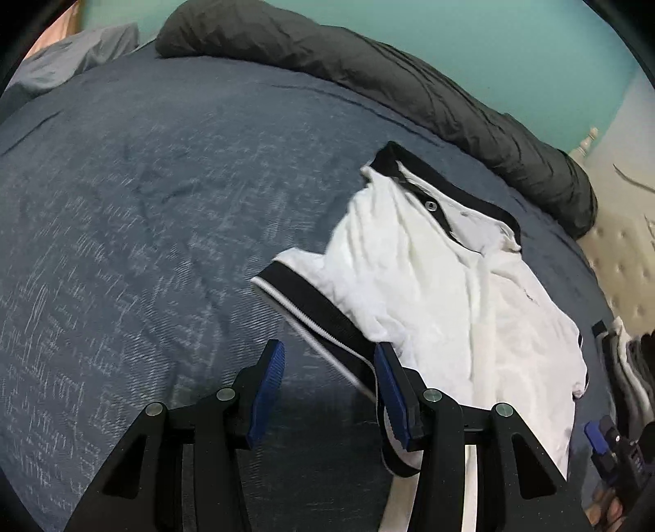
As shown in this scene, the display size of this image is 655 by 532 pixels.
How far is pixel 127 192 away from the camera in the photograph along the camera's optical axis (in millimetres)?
143

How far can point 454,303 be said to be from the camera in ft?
0.606

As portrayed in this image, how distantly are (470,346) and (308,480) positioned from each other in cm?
14.7

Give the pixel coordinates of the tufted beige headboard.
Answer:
(622, 246)

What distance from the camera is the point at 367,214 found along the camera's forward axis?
205mm

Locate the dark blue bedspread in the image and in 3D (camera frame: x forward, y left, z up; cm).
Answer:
(143, 246), at (12.8, 11.8, 2.2)

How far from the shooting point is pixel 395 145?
0.283 m

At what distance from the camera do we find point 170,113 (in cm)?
22.3

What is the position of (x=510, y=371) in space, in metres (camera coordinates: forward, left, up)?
(0.179, -0.168, -0.084)

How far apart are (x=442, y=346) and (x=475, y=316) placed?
5.5cm

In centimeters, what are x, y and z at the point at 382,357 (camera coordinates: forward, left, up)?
(10.5, -2.3, -3.3)

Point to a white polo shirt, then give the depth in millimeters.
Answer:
(430, 287), 183 millimeters

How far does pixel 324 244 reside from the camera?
0.184m

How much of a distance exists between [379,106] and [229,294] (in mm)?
623

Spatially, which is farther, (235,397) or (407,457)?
(407,457)

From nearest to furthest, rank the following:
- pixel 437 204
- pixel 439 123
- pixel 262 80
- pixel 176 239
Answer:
pixel 176 239 → pixel 437 204 → pixel 262 80 → pixel 439 123

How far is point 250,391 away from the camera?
0.077m

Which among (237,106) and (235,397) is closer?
(235,397)

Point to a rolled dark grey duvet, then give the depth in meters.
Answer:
(369, 70), 0.496 meters

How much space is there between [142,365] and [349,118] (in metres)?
0.467

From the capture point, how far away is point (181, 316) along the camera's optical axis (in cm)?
11.7
